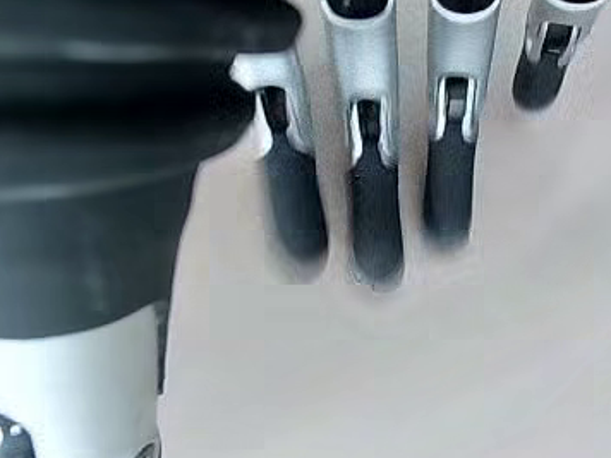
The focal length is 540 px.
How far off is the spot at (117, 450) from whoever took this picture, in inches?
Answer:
about 3 inches
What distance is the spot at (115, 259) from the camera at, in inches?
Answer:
about 2 inches
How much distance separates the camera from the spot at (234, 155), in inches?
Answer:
about 6 inches
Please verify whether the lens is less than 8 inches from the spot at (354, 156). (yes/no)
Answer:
yes
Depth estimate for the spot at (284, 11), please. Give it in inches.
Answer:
about 2 inches
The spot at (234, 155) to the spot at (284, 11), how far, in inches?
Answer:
about 4 inches
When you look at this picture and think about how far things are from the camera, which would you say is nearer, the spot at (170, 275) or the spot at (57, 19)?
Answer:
the spot at (57, 19)
